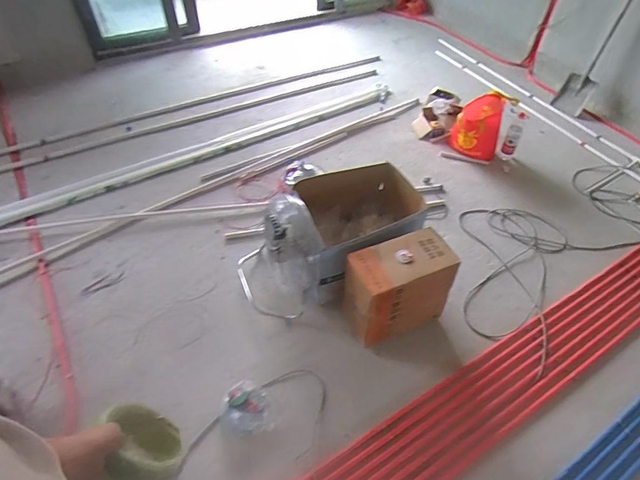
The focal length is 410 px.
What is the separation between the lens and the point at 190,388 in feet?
5.494

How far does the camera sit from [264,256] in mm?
2039

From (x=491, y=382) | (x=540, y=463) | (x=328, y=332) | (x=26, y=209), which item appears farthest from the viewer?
(x=26, y=209)

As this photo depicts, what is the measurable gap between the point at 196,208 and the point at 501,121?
74.63 inches

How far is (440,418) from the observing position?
1534mm

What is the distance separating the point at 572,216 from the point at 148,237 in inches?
90.63

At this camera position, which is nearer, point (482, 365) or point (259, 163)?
point (482, 365)

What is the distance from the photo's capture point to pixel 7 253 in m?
2.184

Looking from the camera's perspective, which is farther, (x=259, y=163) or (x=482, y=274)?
(x=259, y=163)

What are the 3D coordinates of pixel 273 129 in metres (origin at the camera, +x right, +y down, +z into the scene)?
(-0.304, -0.734, 2.785)

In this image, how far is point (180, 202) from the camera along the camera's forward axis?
229.0cm

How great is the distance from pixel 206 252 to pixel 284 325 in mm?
577

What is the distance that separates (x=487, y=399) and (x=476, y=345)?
23.9cm

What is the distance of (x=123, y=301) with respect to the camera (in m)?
1.951

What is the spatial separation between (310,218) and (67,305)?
3.892 feet

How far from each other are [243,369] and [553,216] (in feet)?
6.024

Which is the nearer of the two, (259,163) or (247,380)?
(247,380)

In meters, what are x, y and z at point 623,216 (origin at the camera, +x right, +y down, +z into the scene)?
(1.736, -0.137, 2.263)

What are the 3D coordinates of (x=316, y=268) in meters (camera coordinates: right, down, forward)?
(-0.011, 0.114, 1.684)

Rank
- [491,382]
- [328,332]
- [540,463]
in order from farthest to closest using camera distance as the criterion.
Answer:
[328,332], [491,382], [540,463]

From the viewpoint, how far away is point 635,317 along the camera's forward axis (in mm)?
1849

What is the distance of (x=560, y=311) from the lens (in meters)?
1.847

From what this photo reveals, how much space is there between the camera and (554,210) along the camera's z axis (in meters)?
2.290
